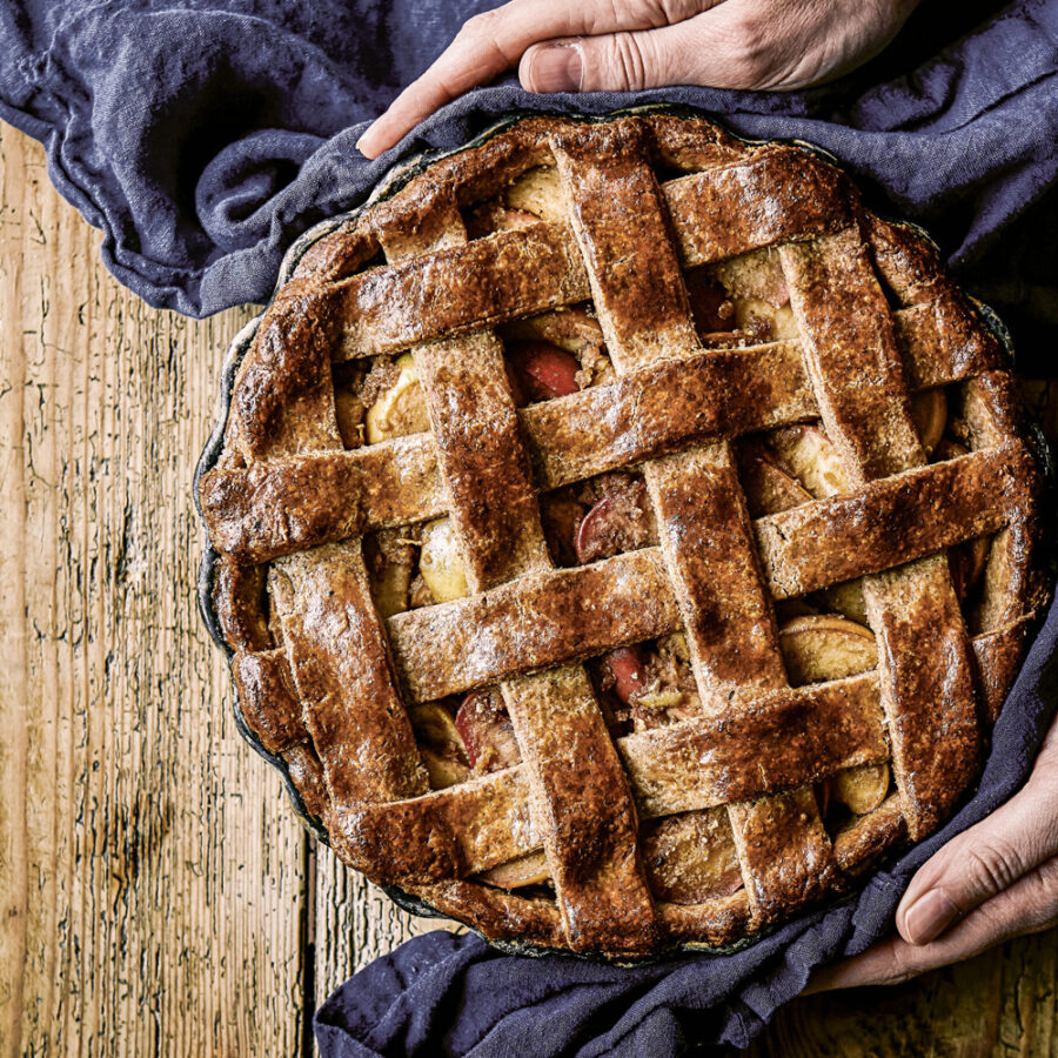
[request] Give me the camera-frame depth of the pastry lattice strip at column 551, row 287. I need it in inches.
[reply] roughly 18.7 inches
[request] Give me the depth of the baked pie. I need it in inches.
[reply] roughly 18.9 inches
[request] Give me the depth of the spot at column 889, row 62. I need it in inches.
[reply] roughly 20.7 inches
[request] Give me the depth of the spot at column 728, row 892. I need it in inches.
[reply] roughly 19.2 inches
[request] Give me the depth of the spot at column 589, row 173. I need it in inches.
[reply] roughly 18.7 inches
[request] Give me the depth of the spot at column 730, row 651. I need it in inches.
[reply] roughly 18.6 inches
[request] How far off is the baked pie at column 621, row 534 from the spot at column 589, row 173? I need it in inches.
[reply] roughly 4.3 inches
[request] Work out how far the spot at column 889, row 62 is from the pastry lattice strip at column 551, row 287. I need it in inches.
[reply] roughly 5.8 inches
